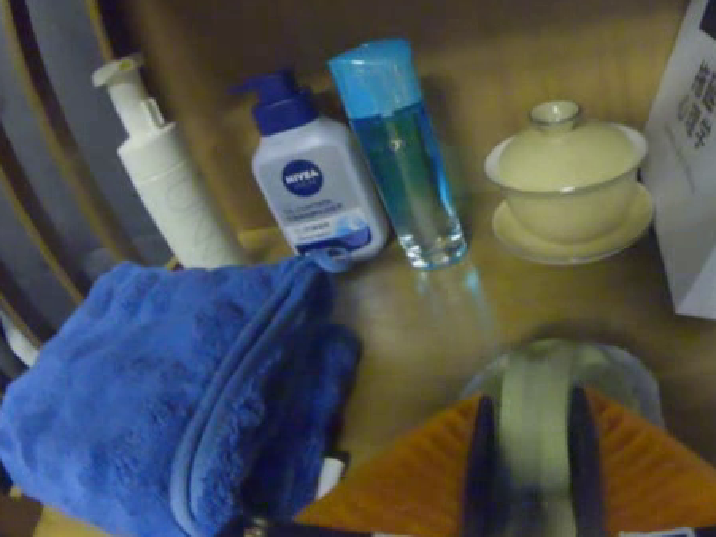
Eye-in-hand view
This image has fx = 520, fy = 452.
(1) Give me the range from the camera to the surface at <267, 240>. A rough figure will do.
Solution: 390 mm.
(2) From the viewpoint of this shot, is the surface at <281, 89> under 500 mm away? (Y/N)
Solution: Y.
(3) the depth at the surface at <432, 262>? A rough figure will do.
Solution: 290 mm.
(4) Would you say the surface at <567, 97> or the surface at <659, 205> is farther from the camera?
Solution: The surface at <567, 97>.
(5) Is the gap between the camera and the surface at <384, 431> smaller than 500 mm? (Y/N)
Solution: Y.
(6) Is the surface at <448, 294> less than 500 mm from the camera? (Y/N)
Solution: Y.
